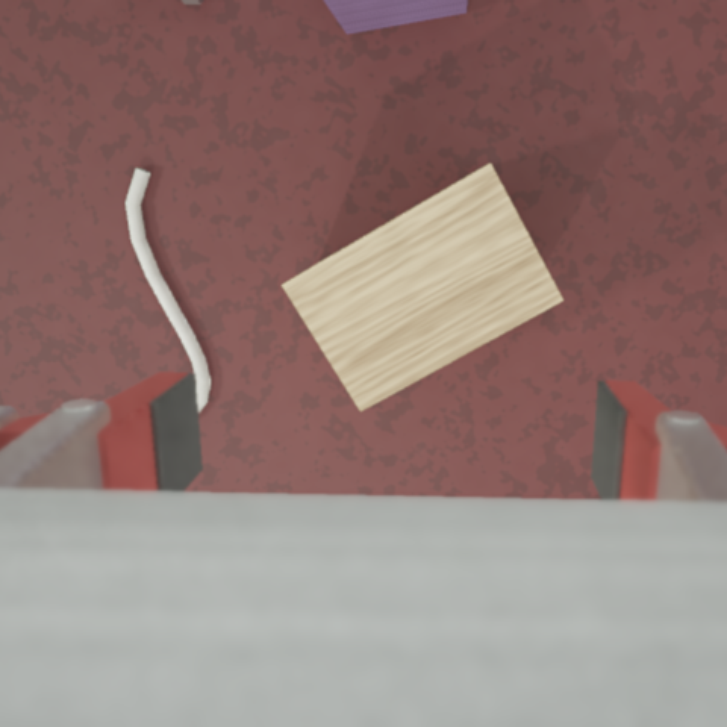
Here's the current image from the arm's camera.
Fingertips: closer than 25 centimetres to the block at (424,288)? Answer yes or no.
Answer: yes
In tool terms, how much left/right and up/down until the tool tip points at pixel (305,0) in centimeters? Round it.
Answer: Translate 5 centimetres to the left and 12 centimetres up.
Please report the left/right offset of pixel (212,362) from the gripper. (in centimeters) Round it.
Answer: 11 centimetres to the left.
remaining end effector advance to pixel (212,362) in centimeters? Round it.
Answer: 20 centimetres.
